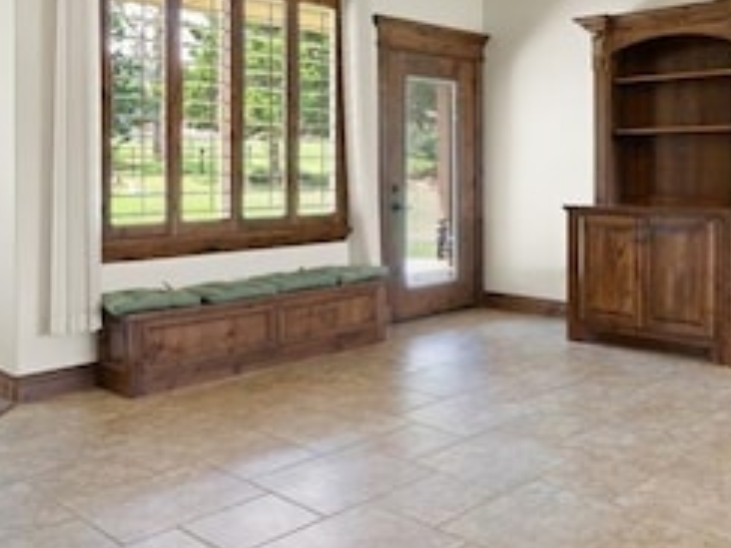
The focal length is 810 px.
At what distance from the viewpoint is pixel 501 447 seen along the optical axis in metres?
3.69

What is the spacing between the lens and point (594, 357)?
5.17 m

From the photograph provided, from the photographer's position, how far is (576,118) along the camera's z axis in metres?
6.21

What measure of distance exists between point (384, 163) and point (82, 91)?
235 centimetres

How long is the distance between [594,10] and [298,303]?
3.11 m

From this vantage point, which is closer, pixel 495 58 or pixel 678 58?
pixel 678 58

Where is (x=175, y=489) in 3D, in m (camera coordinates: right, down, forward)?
(-0.67, 0.79, 3.56)

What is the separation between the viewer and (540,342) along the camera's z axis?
5660mm

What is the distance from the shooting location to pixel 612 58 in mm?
5479

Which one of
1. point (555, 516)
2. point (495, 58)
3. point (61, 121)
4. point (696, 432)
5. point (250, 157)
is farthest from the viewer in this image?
point (495, 58)

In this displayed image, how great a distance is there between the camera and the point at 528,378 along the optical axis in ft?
15.6

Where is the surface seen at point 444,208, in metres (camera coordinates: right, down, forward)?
(0.70, -0.57, 6.87)

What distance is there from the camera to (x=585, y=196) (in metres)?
6.22

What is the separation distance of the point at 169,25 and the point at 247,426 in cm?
249

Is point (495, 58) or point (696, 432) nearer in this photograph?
point (696, 432)

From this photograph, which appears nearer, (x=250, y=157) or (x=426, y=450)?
(x=426, y=450)

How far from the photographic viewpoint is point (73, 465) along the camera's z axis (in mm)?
3917

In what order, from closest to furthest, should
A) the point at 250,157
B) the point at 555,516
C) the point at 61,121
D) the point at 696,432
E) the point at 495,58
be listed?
the point at 555,516, the point at 696,432, the point at 61,121, the point at 250,157, the point at 495,58

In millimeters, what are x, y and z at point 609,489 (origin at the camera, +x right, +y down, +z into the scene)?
(951, 819, 3157)

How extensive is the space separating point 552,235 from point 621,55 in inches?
63.7

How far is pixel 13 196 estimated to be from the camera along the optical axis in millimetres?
4863

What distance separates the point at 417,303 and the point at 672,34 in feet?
9.59

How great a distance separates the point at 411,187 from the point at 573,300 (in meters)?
1.74
